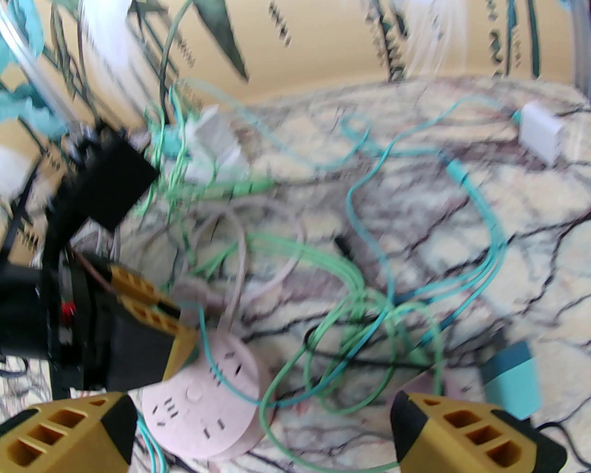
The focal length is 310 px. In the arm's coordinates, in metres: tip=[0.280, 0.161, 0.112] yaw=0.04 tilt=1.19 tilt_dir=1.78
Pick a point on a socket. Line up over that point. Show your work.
Socket: at (194, 416)
Spot straight below the gripper: (336, 417)
Offset right in the image ≈ -0.092 m
Offset up in the image ≈ 0.002 m
Image right, in the arm's axes = (cos(yaw), sin(yaw)) = (cos(0.04), sin(0.04)) = (0.999, 0.040)
Image up, in the arm's axes = (-sin(yaw), cos(yaw)) = (-0.040, 0.999)
Move = offset right × image right + offset up × image up = -0.092 × (0.999, 0.040) + 0.002 × (-0.040, 0.999) = (-0.092, -0.002) m
New position = tip + move = (0.280, 0.161) + (-0.092, -0.002) = (0.188, 0.159) m
Length of the move = √((-0.092)² + (-0.002)²) = 0.092 m
Lined up already (within 0.02 m)? 0.092 ≥ 0.02, so no
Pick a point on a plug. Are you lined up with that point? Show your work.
Plug: at (509, 375)
Spot straight below the gripper: (336, 417)
Offset right in the image ≈ 0.106 m
Offset up in the image ≈ -0.006 m, ignoring height (the point only appears above the landing spot because of the viewpoint)
Image right, in the arm's axes = (cos(yaw), sin(yaw)) = (cos(0.04), sin(0.04)) = (0.999, 0.040)
Image up, in the arm's axes = (-sin(yaw), cos(yaw)) = (-0.040, 0.999)
Move = offset right × image right + offset up × image up = 0.106 × (0.999, 0.040) + (-0.006) × (-0.040, 0.999) = (0.106, -0.002) m
New position = tip + move = (0.280, 0.161) + (0.106, -0.002) = (0.386, 0.159) m
Length of the move = √(0.106² + (-0.002)²) = 0.106 m
Lined up (within 0.02 m)? 0.106 ≥ 0.02, so no
